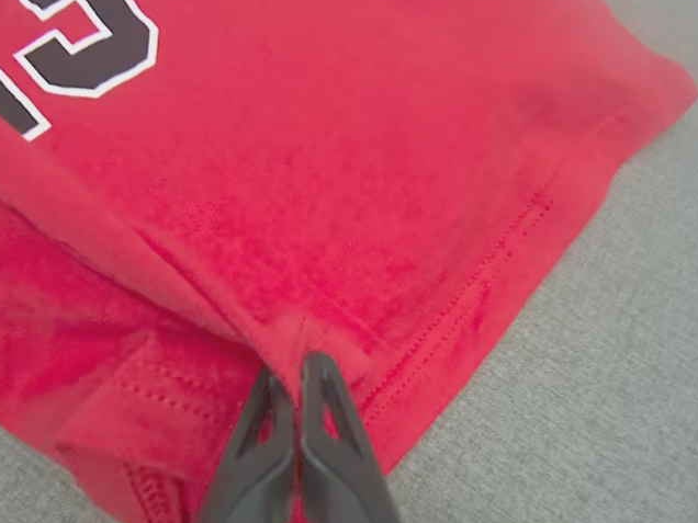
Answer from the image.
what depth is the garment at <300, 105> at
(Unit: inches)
The estimated depth of the garment at <300, 105> from the camera is 6.6 inches.

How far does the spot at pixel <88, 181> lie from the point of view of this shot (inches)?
From where the picture was taken, the spot at pixel <88, 181> is about 5.8 inches away.

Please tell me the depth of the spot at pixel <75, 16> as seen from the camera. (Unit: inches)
From where the picture was taken, the spot at pixel <75, 16> is about 6.5 inches away.

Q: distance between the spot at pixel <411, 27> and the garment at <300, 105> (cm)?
The vector from the spot at pixel <411, 27> to the garment at <300, 105> has a length of 4.8 centimeters.

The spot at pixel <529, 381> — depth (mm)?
The spot at pixel <529, 381> appears at a camera distance of 164 millimeters.

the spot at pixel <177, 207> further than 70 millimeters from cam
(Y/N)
Y

